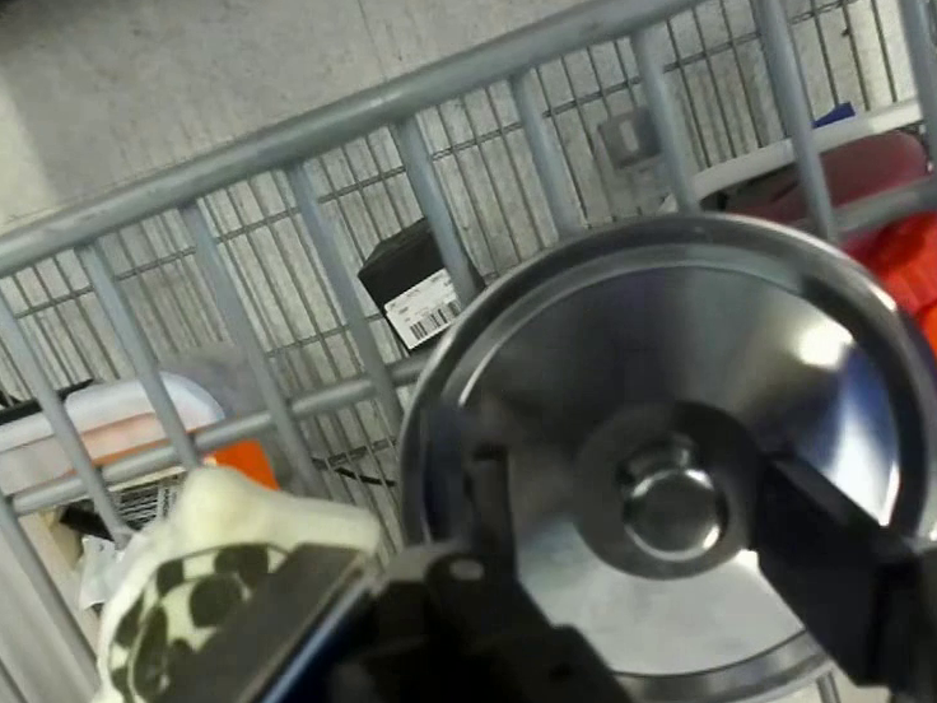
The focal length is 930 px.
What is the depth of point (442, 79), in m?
0.174
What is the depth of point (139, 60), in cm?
87.1
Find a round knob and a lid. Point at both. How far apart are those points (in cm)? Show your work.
Round knob: pixel (670, 492), depth ≈ 16.1 cm
Lid: pixel (693, 333), depth ≈ 16.1 cm
Gap across the image ≈ 2.8 cm
Depth gap = 16.1 - 16.1 = 0.0 cm
Distance = √(gap across the image² + depth gap²) = √(2.8² + 0.0²) = 2.8 cm
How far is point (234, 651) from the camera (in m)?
0.104
